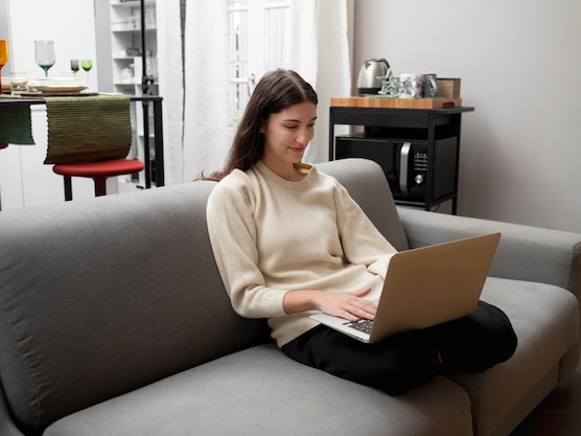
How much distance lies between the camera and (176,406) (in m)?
1.36

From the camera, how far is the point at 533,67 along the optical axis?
3.29 meters

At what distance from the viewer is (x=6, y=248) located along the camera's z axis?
1378 millimetres

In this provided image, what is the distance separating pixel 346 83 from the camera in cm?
383

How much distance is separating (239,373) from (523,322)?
0.90m

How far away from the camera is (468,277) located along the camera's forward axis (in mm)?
1553

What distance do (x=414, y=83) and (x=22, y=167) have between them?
9.36 feet

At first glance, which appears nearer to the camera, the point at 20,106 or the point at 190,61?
the point at 20,106

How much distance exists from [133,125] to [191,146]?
2.10 m

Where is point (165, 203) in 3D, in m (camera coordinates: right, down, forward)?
(-0.32, -0.04, 1.71)

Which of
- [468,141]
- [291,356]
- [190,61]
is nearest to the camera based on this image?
[291,356]

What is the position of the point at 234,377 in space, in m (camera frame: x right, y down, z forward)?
(-0.12, 0.36, 1.50)

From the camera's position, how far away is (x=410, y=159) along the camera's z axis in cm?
310

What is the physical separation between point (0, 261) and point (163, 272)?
37cm

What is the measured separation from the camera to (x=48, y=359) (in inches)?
53.8

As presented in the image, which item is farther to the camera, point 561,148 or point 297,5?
point 297,5

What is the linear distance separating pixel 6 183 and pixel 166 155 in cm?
109

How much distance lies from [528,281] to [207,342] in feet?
4.03

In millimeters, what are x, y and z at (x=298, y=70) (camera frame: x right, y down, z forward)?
(45, -842, 3867)

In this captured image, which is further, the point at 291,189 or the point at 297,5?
the point at 297,5

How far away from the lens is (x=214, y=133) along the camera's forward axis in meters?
4.37

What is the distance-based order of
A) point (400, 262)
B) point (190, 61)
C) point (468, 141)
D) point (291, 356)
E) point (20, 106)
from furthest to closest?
point (190, 61)
point (468, 141)
point (20, 106)
point (291, 356)
point (400, 262)

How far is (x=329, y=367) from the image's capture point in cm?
153
